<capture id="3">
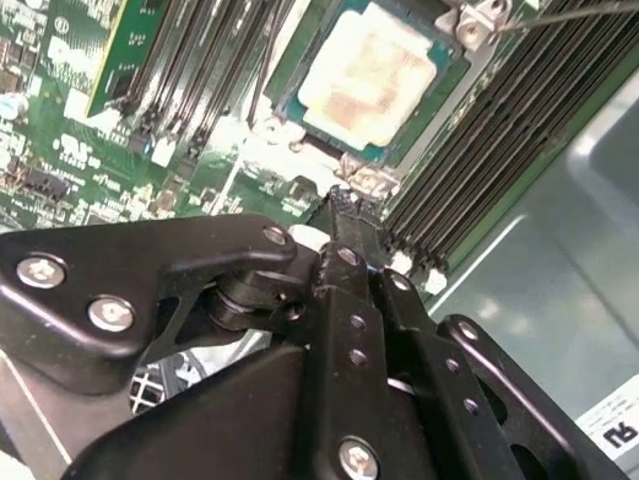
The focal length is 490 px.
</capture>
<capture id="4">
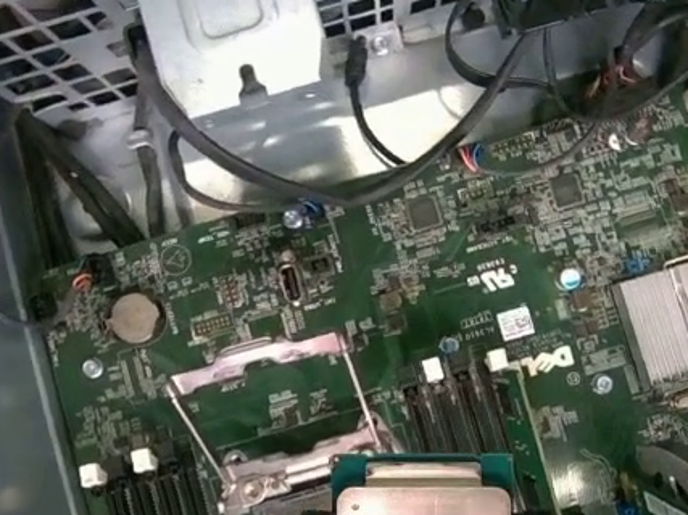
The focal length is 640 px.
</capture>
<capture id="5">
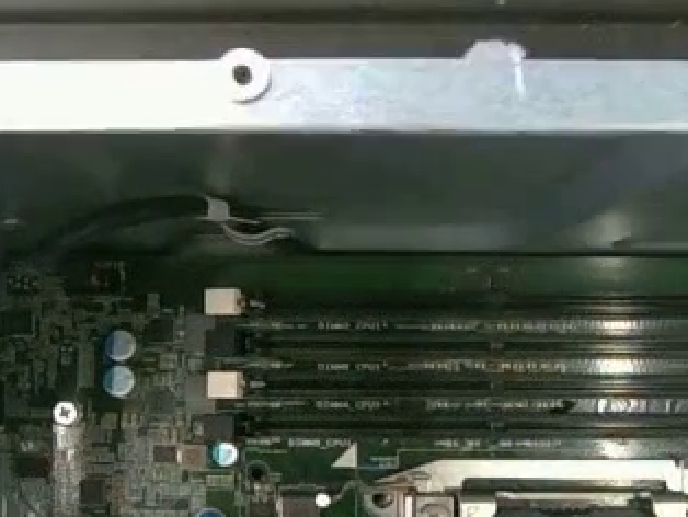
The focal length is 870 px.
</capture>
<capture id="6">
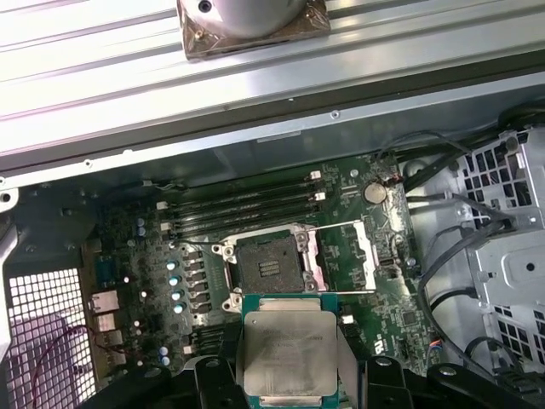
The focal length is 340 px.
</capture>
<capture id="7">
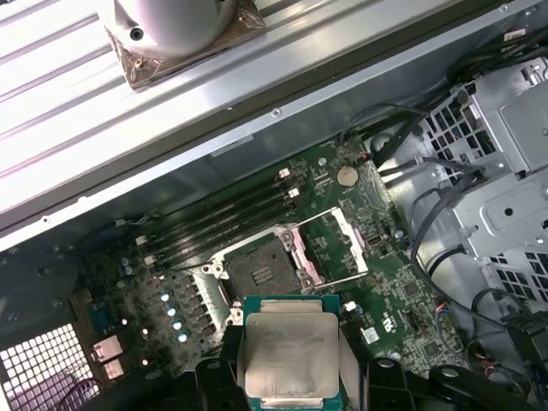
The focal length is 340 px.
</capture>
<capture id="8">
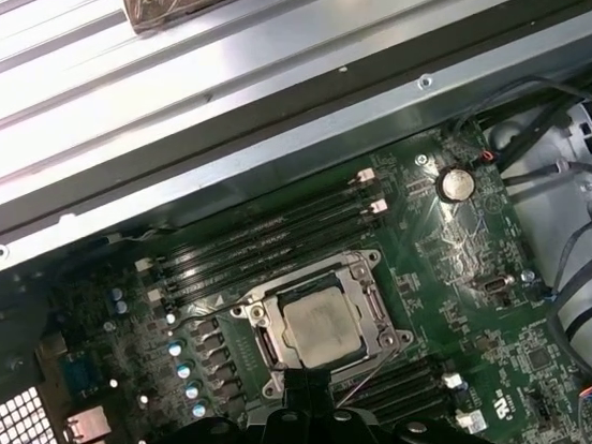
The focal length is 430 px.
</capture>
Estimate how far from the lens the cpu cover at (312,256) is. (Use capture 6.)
roughly 315 mm
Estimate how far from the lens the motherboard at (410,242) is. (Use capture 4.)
roughly 258 mm
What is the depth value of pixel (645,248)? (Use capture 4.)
roughly 250 mm
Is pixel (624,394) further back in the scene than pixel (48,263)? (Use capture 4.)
nope
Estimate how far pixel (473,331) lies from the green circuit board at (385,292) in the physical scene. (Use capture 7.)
roughly 88 mm
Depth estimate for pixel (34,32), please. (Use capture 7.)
roughly 377 mm
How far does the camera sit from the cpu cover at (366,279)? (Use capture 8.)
roughly 269 mm
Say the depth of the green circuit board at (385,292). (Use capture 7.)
roughly 321 mm
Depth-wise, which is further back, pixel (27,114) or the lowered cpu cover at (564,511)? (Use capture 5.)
the lowered cpu cover at (564,511)
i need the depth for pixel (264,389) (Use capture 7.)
roughly 152 mm
